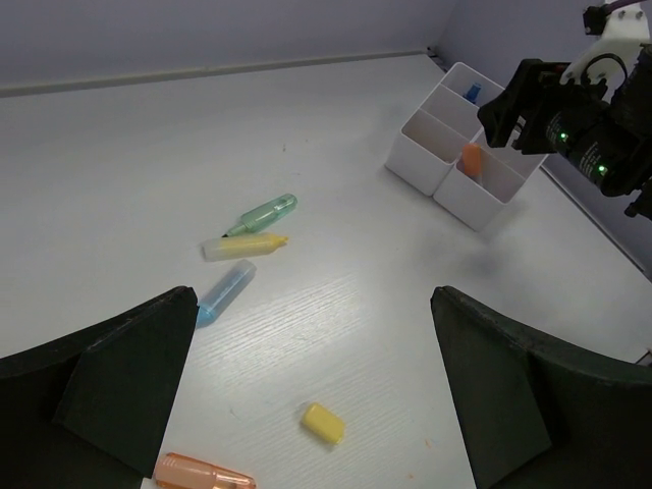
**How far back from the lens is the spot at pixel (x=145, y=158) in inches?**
The camera is 20.7 inches from the spot at pixel (x=145, y=158).

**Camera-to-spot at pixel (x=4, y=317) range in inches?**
Its depth is about 14.9 inches.

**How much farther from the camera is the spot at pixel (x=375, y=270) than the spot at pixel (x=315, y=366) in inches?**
Looks like 3.6 inches.

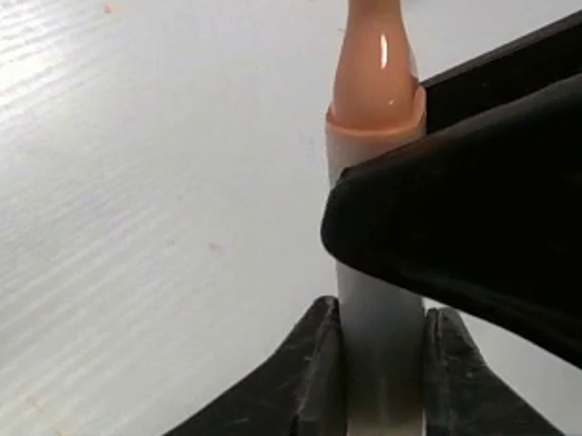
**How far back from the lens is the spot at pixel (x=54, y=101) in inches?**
The camera is 10.2 inches from the spot at pixel (x=54, y=101).

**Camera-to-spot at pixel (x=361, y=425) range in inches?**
Its depth is about 5.2 inches.

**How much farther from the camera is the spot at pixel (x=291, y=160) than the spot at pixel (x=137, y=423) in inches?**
Looks like 2.1 inches.

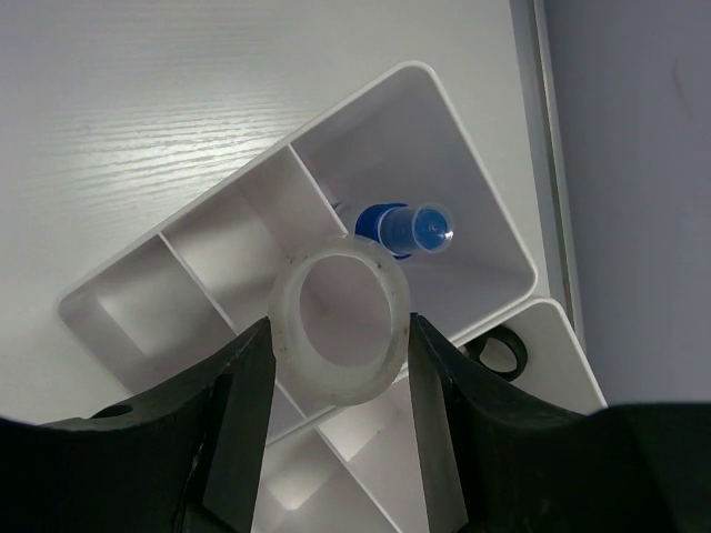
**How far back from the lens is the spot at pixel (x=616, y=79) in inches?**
The camera is 12.7 inches from the spot at pixel (x=616, y=79).

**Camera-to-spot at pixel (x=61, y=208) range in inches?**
Its depth is about 8.5 inches.

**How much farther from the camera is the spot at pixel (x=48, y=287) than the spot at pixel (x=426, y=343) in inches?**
Looks like 4.0 inches.

